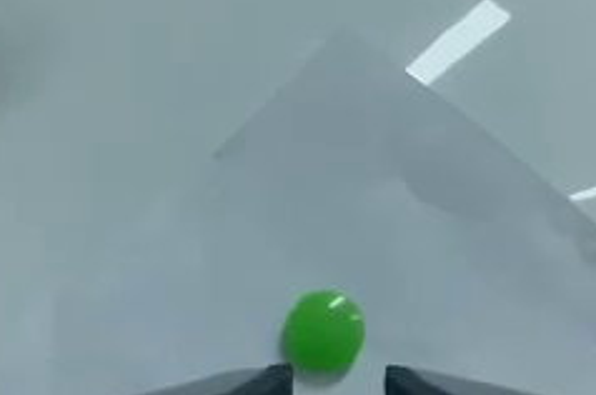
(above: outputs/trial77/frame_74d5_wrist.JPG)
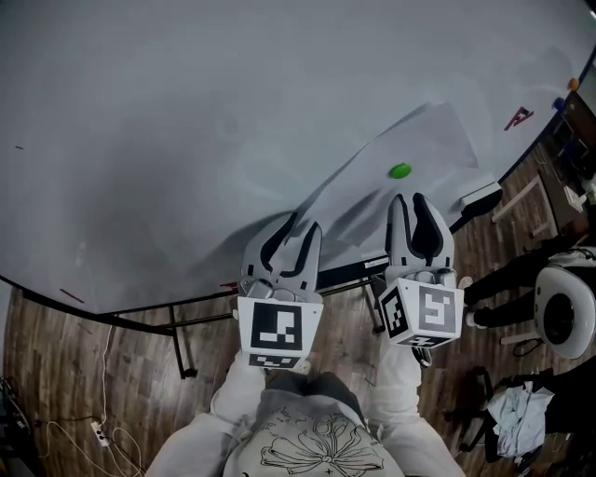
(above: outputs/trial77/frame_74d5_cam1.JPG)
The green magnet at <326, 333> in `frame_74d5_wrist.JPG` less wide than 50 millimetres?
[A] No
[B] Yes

[B]

